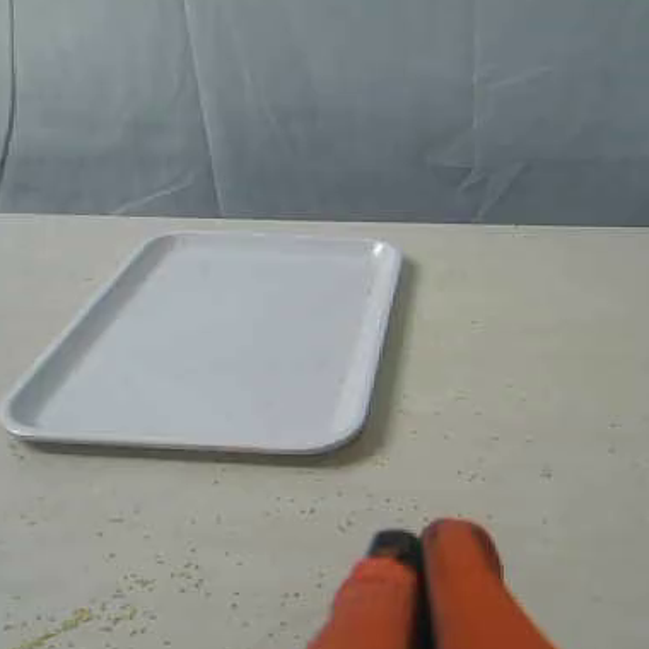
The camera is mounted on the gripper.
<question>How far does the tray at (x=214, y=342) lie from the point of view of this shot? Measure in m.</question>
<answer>Approximately 0.521m</answer>
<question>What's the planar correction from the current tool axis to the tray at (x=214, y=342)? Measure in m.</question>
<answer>Left 0.121m, down 0.095m</answer>
